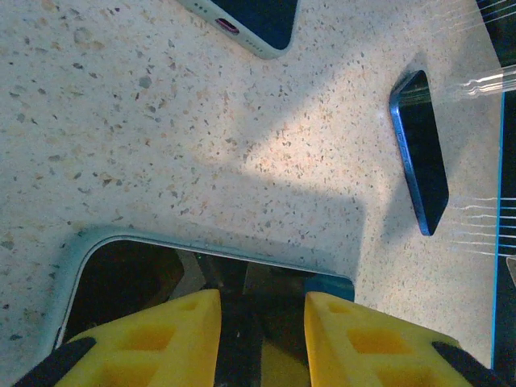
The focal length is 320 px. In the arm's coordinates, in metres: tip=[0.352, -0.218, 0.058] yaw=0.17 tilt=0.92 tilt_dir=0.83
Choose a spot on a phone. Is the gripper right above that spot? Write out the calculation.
Phone: at (411, 101)
Where the gripper would land: (195, 286)
Gap right in the picture ≈ 0.208 m
Gap up in the picture ≈ 0.118 m
Picture right, in the arm's axes = (cos(yaw), sin(yaw)) = (cos(0.17), sin(0.17)) = (0.986, 0.169)
Picture up, in the arm's axes = (-sin(yaw), cos(yaw)) = (-0.169, 0.986)
Move = gap right × picture right + gap up × picture up = 0.208 × (0.986, 0.169) + 0.118 × (-0.169, 0.986) = (0.185, 0.151) m
New position = tip + move = (0.352, -0.218) + (0.185, 0.151) = (0.537, -0.067) m
Length of the move = √(0.185² + 0.151²) = 0.239 m
Lined up (within 0.02 m)? 0.239 ≥ 0.02, so no
